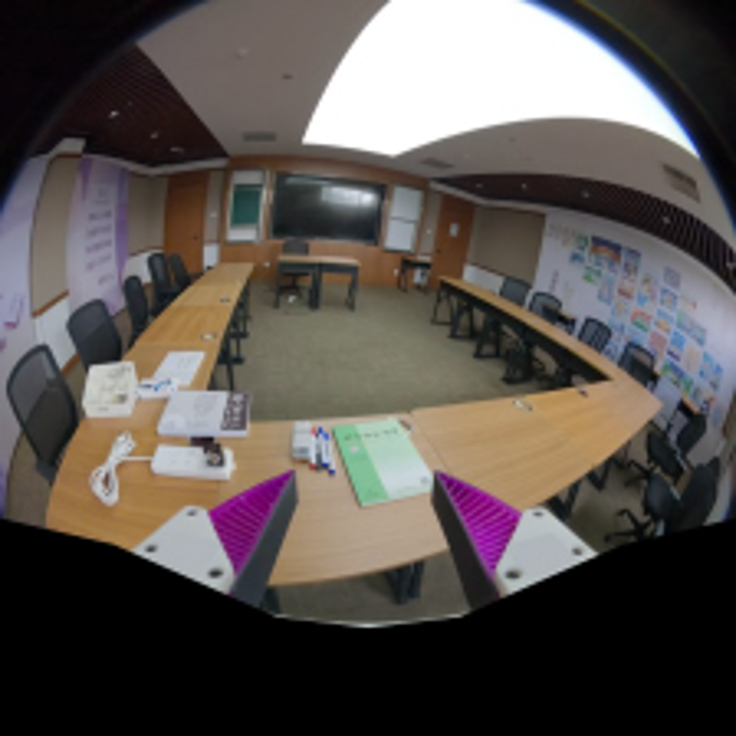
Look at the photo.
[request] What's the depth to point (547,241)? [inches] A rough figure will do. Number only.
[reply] 173
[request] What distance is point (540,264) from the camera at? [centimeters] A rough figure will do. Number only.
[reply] 469
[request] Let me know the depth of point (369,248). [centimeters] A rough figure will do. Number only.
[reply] 588
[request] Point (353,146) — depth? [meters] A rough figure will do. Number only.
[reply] 3.51
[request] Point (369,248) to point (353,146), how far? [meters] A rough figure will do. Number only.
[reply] 2.54
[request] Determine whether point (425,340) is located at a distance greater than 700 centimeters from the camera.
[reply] no
